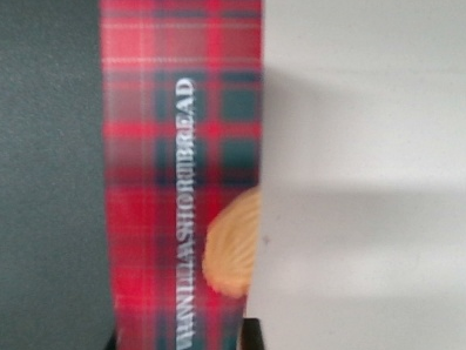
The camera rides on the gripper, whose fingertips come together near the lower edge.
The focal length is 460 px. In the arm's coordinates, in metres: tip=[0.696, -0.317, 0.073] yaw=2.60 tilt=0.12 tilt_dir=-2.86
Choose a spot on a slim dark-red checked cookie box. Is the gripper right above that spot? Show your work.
Slim dark-red checked cookie box: at (181, 197)
Spot straight below the gripper: (185, 337)
Error right in the picture ~ 0.000 m
Error up in the picture ~ 0.055 m
Picture right, in the arm's axes = (cos(yaw), sin(yaw)) = (cos(2.60), sin(2.60)) = (-0.857, 0.516)
Picture up, in the arm's axes = (-sin(yaw), cos(yaw)) = (-0.516, -0.857)
Move = error right * picture right + error up * picture up = 0.000 * (-0.857, 0.516) + 0.055 * (-0.516, -0.857) = (-0.028, -0.047) m
Goal = tip + move = (0.696, -0.317) + (-0.028, -0.047) = (0.668, -0.364) m
Length of the move = sqrt((-0.028)**2 + (-0.047)**2) = 0.055 m
Lined up (within 0.02 m)? 0.055 >= 0.02, so no
